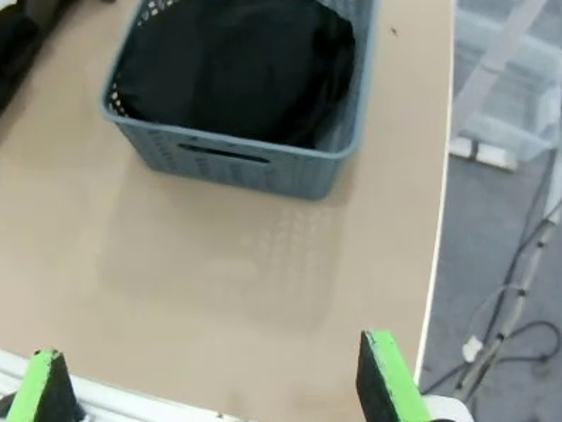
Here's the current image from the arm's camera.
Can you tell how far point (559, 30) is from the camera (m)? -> around 1.654 m
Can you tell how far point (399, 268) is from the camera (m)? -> around 0.496 m
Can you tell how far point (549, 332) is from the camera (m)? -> around 1.350 m
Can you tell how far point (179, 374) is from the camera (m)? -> around 0.463 m
